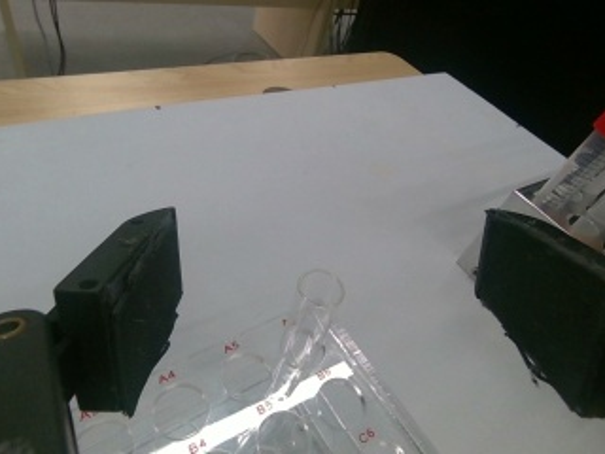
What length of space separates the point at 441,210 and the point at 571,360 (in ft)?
0.919

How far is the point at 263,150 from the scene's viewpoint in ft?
1.149

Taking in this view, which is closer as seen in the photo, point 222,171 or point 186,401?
point 186,401

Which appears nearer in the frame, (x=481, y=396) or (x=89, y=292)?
(x=89, y=292)

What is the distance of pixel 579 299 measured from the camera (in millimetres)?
79

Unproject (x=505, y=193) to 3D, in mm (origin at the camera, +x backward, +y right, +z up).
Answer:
(-391, 190, 31)

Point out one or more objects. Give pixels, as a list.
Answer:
- uncapped glass tube [309, 326]

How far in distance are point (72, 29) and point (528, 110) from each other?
190.7 cm

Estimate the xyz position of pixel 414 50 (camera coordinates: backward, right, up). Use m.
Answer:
(-1.288, 0.349, 0.550)

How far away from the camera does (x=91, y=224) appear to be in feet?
0.837

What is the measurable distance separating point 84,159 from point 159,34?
200.1 centimetres

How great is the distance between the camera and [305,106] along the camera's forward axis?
0.416m

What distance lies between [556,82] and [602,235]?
88.3 centimetres

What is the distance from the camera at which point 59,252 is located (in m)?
0.236

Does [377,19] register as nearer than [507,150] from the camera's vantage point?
No

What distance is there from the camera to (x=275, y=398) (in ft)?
0.459

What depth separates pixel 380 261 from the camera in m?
0.293

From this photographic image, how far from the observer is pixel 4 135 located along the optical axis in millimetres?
290
